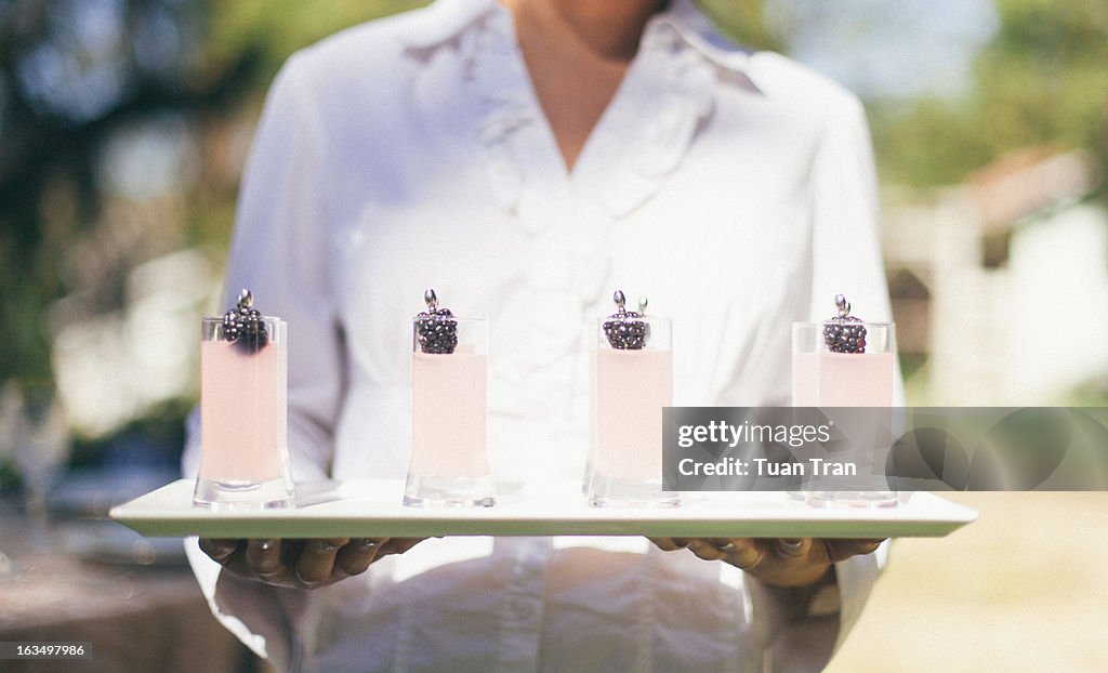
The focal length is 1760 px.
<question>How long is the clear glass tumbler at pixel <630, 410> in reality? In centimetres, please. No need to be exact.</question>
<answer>9cm</answer>
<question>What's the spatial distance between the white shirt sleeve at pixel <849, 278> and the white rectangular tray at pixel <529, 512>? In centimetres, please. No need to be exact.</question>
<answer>26cm</answer>
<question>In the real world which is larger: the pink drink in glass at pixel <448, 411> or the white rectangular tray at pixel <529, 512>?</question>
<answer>The white rectangular tray</answer>
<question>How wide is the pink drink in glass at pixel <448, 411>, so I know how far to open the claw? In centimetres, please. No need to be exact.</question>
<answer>4cm</answer>
